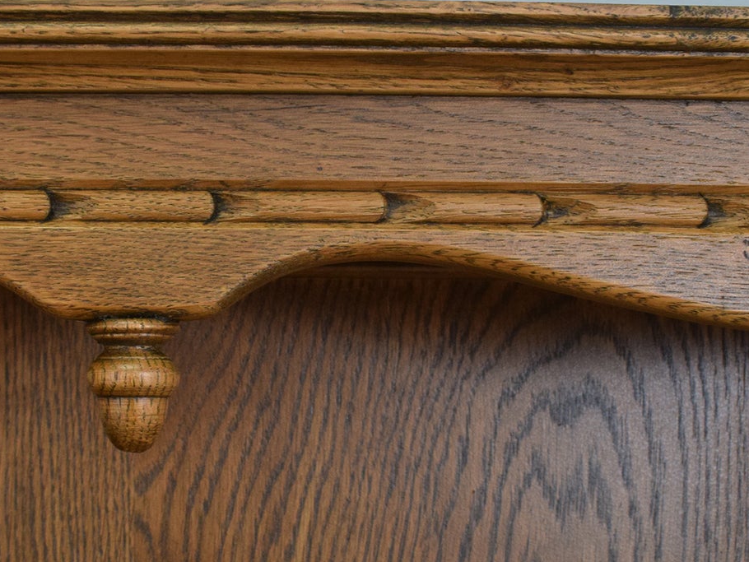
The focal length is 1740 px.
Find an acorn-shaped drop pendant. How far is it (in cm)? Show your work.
Pixel: (132, 378)
Endpoints: (131, 316), (134, 452)
Apparent span = √((134 - 131)² + (452 - 316)²) = 136 px
Physical span ≈ 4.9 cm
Distance from the camera = focal length · physical span / apparent span = 1740 · 4.9 / 136 = 62.7 cm
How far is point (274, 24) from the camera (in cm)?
61.3
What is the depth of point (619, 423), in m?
0.808
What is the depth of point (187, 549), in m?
0.815
